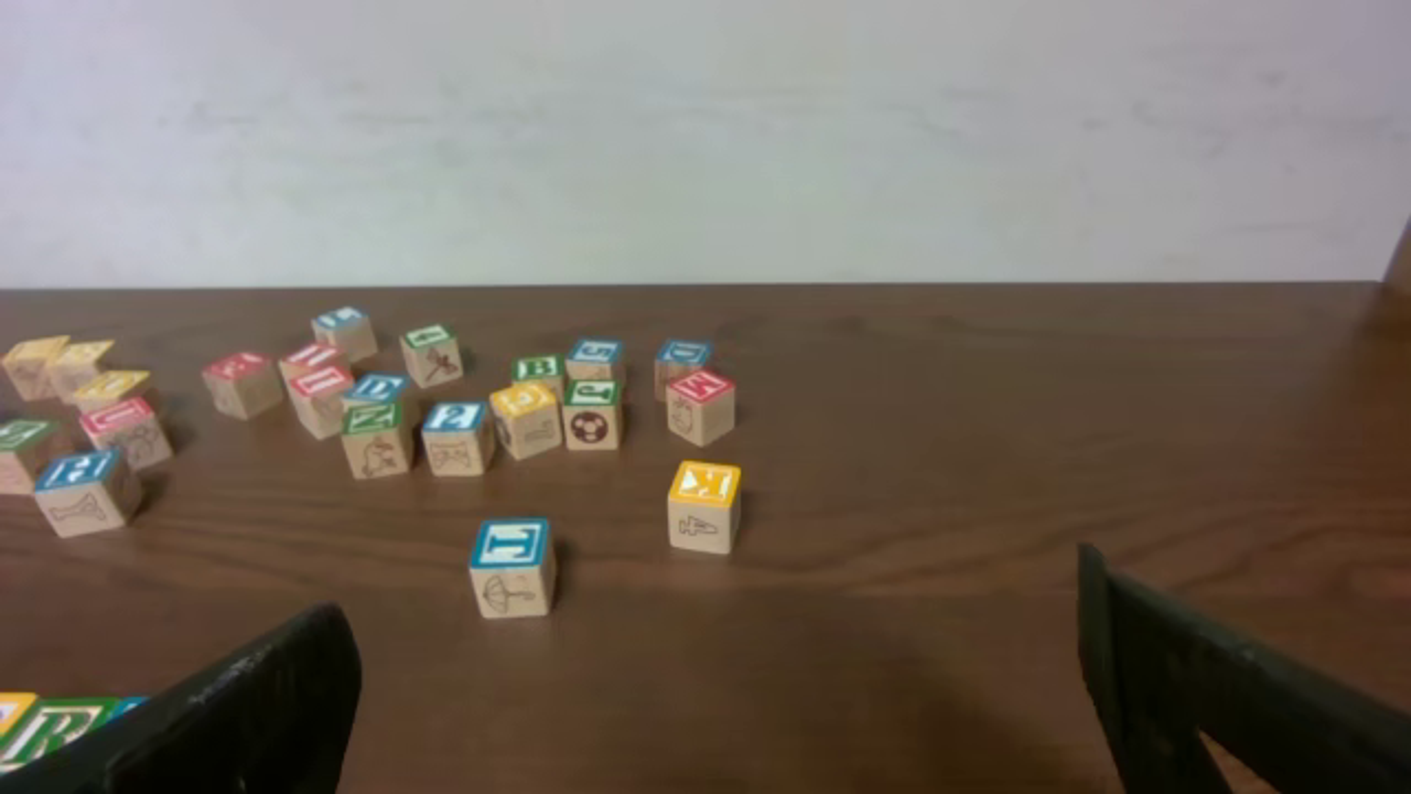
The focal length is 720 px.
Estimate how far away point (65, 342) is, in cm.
47.6
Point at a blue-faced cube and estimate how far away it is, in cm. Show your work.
Location: (84, 488)
Edges: (80, 456), (95, 529)
Apparent size = sqrt((95 - 80)^2 + (529 - 456)^2) = 75 px
Physical size: about 3.8 cm
Distance from the camera = focal length * physical size / apparent size = 720 * 3.8 / 75 = 36.5 cm
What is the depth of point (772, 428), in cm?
42.9
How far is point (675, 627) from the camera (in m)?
0.305
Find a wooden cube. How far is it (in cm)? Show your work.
Location: (512, 554)
Edges: (512, 519), (512, 616)
Apparent size = 616 - 519 = 97 px
Physical size: about 4.1 cm
Distance from the camera = focal length * physical size / apparent size = 720 * 4.1 / 97 = 30.4 cm
